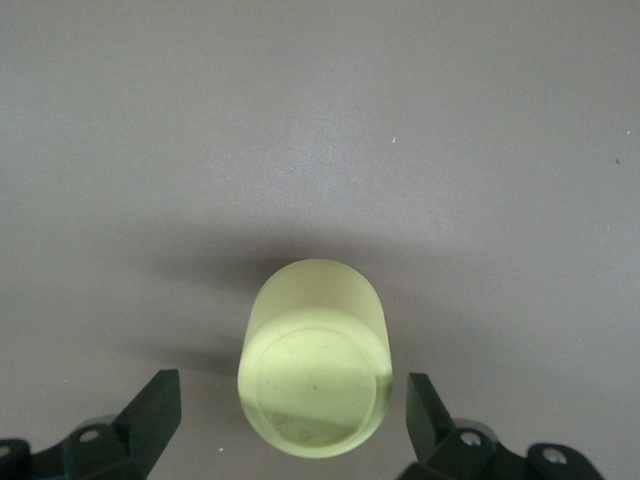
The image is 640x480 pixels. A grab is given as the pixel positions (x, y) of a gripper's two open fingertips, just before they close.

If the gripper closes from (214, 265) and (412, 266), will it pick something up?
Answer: No

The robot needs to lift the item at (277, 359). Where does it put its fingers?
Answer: [[223, 346], [406, 350]]

